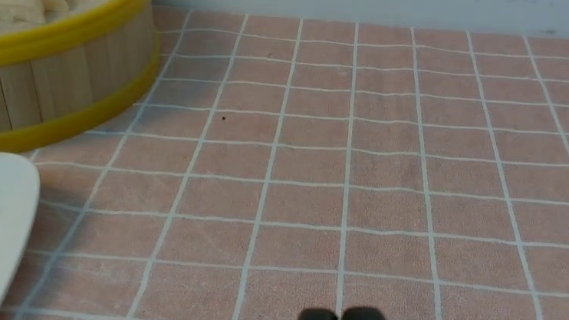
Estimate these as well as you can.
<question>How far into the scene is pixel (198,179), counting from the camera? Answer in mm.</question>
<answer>~398 mm</answer>
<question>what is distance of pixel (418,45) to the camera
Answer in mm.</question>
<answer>~561 mm</answer>
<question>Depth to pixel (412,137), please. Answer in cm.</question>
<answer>~44.7 cm</answer>
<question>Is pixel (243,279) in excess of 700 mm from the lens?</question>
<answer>No</answer>
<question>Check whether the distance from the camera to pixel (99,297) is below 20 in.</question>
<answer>Yes</answer>
